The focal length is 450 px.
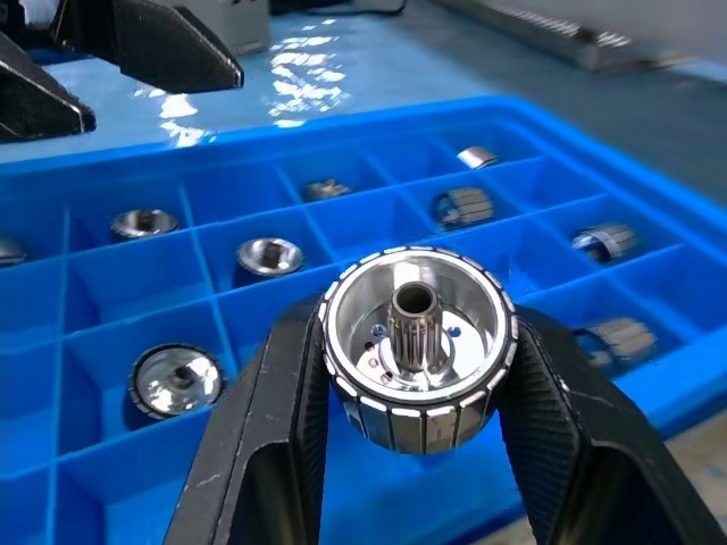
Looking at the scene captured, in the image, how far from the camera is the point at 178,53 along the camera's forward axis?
141 millimetres

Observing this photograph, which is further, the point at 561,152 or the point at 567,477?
the point at 561,152

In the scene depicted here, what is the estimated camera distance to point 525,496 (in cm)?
7.6

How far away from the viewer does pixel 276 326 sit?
0.269ft

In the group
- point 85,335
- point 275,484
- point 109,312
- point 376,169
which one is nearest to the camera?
point 275,484

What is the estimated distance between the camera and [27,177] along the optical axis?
0.669 feet

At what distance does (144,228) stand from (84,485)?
0.127 m

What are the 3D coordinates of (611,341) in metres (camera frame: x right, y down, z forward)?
(0.102, 0.027, 0.179)

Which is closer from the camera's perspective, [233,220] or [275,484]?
[275,484]

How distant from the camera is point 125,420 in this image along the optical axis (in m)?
0.167

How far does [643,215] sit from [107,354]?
26.2cm

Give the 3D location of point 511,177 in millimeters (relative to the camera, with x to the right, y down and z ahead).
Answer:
(94, -59, 275)

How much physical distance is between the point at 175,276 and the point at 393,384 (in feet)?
0.536

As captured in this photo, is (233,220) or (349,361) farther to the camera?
(233,220)

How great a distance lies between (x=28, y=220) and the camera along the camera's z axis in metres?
0.211

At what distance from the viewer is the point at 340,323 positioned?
0.279 feet

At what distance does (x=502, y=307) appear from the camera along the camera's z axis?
81 mm

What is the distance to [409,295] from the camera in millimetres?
83

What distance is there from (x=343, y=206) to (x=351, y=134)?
0.056 meters

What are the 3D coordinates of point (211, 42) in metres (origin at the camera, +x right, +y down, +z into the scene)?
(-0.046, -0.072, 0.139)

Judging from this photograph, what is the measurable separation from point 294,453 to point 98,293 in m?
0.178

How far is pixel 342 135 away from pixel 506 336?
0.695 ft

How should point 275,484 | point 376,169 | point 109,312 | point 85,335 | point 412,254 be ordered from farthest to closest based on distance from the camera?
1. point 376,169
2. point 109,312
3. point 85,335
4. point 412,254
5. point 275,484
